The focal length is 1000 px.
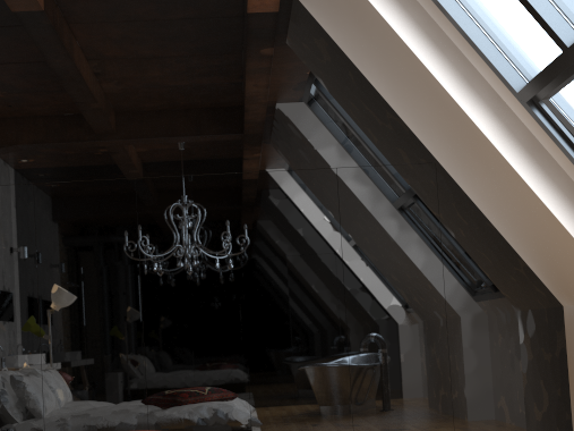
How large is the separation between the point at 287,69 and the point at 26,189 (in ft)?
6.16

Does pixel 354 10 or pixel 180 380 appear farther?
pixel 180 380

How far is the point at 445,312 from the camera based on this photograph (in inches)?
259

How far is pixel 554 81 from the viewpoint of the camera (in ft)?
16.4

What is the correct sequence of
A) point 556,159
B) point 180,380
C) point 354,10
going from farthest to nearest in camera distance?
point 180,380
point 354,10
point 556,159

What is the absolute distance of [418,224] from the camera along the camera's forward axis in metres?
6.64

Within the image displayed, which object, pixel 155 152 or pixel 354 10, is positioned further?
pixel 155 152

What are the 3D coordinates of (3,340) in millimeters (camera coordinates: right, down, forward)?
(-1819, 804, 6418)

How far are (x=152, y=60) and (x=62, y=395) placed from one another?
2.26m

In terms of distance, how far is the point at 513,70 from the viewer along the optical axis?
212 inches

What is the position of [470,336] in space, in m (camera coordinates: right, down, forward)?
(1.21, 0.79, 6.57)

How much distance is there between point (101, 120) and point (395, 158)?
1.95 meters

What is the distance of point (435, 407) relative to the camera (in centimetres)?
650

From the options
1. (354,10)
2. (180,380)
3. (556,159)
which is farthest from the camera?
(180,380)

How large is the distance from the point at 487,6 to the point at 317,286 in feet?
7.30

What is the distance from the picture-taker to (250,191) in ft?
21.7

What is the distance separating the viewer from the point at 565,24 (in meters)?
4.57

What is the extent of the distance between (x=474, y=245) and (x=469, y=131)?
1.12 metres

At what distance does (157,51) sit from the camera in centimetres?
670

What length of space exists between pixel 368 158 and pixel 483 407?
1806mm

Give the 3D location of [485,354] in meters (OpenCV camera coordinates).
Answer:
(1.30, 0.91, 6.56)

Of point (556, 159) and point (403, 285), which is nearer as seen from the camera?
point (556, 159)

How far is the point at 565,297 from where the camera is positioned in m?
6.46
